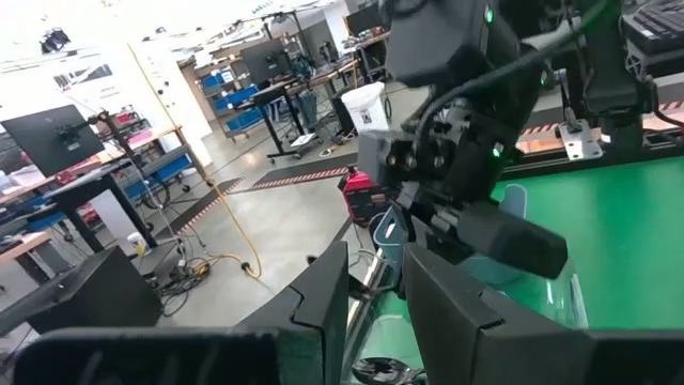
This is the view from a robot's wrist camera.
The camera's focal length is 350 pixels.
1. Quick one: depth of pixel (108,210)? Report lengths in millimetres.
3327
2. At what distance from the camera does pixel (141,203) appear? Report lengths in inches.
139.7
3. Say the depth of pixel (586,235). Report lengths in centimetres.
47.1
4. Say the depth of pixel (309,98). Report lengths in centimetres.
498.0
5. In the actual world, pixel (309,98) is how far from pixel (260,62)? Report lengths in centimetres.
92.8
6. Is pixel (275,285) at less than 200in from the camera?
yes
